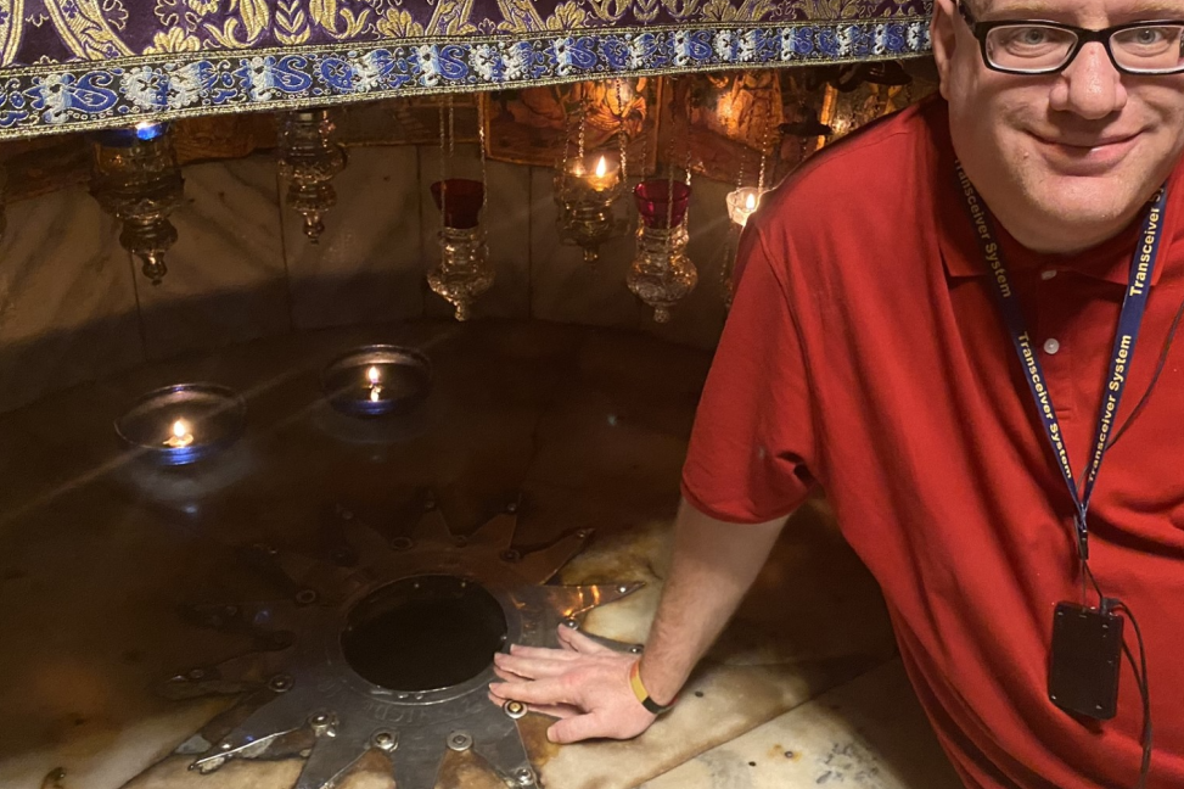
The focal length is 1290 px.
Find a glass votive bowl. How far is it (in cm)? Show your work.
Location: (183, 421)
Opposite edges: (116, 434), (245, 412)
Span in pixels = √((245 − 116)² + (434 − 412)²) = 131 px
Actual span ≈ 14.3 cm
Distance from the camera = focal length × actual span / span in pixels = 1290 × 14.3 / 131 = 140.8 cm
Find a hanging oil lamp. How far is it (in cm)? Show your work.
Location: (461, 224)
Opposite edges: (447, 104), (463, 322)
Span in pixels = √((463 − 447)² + (322 − 104)²) = 219 px
Actual span ≈ 22.2 cm
Distance from the camera = focal length × actual span / span in pixels = 1290 × 22.2 / 219 = 130.8 cm
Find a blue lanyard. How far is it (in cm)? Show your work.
Location: (1118, 346)
Opposite edges: (958, 161), (1084, 560)
Span in pixels = √((1084 − 958)² + (560 − 161)²) = 418 px
Actual span ≈ 26.3 cm
Distance from the camera = focal length × actual span / span in pixels = 1290 × 26.3 / 418 = 81.2 cm
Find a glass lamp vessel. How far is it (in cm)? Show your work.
Location: (140, 190)
Opposite edges: (128, 129), (157, 284)
Span in pixels = √((157 − 128)² + (284 − 129)²) = 158 px
Actual span ≈ 13.7 cm
Distance from the camera = focal length × actual span / span in pixels = 1290 × 13.7 / 158 = 111.9 cm
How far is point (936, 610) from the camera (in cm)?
87.5
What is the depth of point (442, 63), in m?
0.740
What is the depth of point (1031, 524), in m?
0.837
